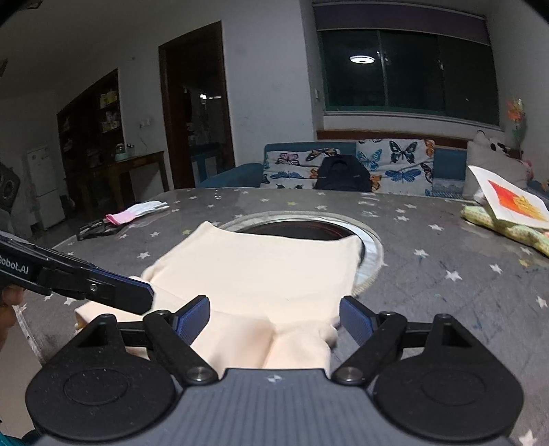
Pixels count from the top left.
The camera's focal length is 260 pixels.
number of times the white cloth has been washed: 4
Of the two, the dark doorway at pixel [196, 106] and the spot at pixel [137, 211], which one is farther back? Answer: The more distant is the dark doorway.
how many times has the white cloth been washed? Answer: the white cloth has been washed 4 times.
Would you say point [191, 106] or point [148, 50] is farther from the camera? Answer: Point [191, 106] is the more distant one.
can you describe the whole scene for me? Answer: a white cloth lies bunched up on a dark grey surface with a small light print, with black gripper parts in the foreground and another black device reaching in from the left. behind it is a room with pale walls, dark doorways, a window and a blue seat with patterned cushions.
The spot at pixel [392, 163]: less than 2 ft from camera? Answer: Nope.
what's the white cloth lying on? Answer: it's lying on a dark grey surface covered in a small light print.
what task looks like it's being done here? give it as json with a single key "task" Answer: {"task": "handling or folding a white cloth on a patterned surface"}
